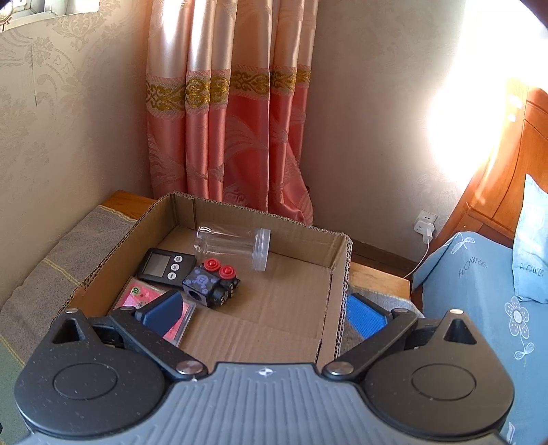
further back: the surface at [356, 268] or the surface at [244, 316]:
the surface at [356, 268]
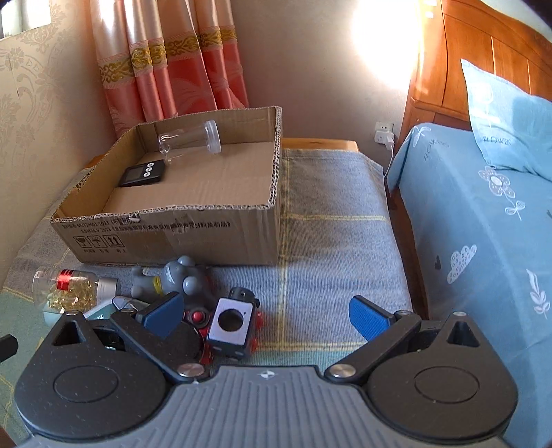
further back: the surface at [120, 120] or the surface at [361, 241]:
the surface at [120, 120]
